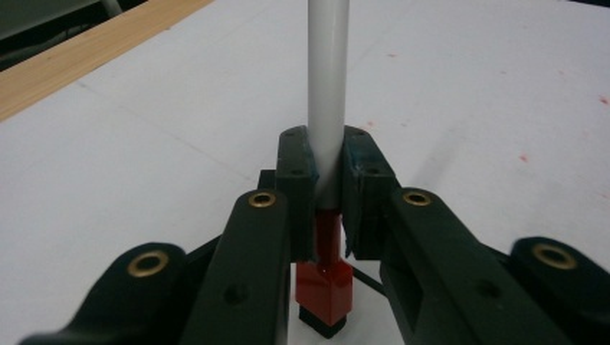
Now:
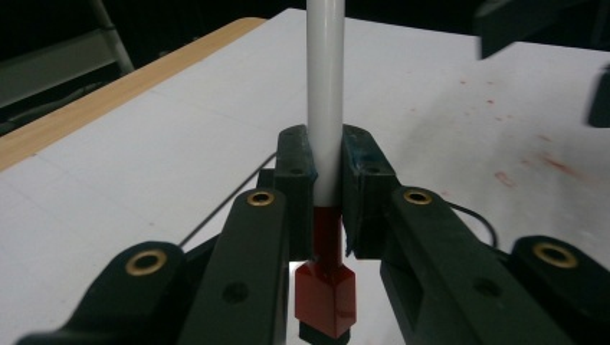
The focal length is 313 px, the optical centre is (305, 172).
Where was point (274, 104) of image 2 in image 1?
[276, 125]
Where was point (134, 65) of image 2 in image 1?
[122, 7]
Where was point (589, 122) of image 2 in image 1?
moved
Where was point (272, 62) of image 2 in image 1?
[278, 38]
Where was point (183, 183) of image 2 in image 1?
hidden
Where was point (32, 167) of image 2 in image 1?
out of view
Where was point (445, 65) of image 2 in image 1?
[561, 61]
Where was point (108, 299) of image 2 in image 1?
on the gripper
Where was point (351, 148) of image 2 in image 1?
on the gripper
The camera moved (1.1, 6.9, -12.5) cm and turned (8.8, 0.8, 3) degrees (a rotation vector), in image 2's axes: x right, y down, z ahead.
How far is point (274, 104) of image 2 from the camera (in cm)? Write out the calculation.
Match in image 1: (276, 125)
Lens distortion: small
Without the rotation = (276, 125) rotated by (-8.8, -0.8, -3) degrees = (271, 175)
Parallax in y = 175 - 104 = 71 px
Pixels from centre = 175 - 172 = 3 px
Depth = (focal length * move down - pixels from centre * move ahead) / parallax = (313 * 6.9 - 3 * (-12.5)) / 71 = (2159.7 - (-37.5)) / 71 = 2197.2 / 71 = 30.9 cm
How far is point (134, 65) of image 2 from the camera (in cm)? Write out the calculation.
Match in image 1: (122, 7)
Lens distortion: small
Without the rotation = (122, 7) rotated by (-8.8, -0.8, -3) degrees = (121, 72)
Parallax in x = 121 - 134 = -13 px
Pixels from centre = 121 - 305 = -184 px
Depth = (focal length * move right - pixels from centre * move ahead) / parallax = (313 * 1.1 - (-184) * (-12.5)) / (-13) = (344.3 - 2300) / (-13) = -1955.7 / (-13) = 150.4 cm
